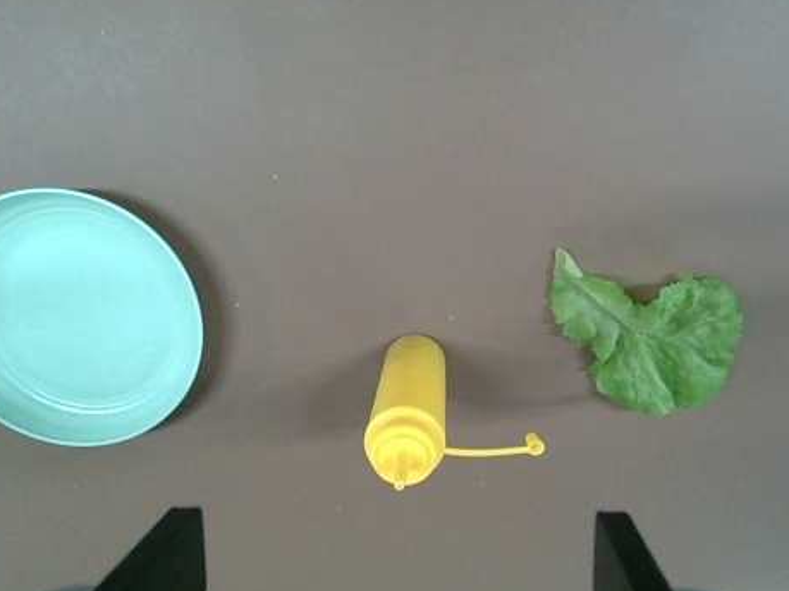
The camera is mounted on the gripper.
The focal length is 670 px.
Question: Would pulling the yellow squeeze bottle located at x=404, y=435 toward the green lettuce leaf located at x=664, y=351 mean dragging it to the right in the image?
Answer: yes

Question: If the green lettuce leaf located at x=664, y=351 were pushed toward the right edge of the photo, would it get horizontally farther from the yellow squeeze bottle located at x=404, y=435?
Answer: yes

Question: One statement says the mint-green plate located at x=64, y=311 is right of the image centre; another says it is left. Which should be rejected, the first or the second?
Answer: the first

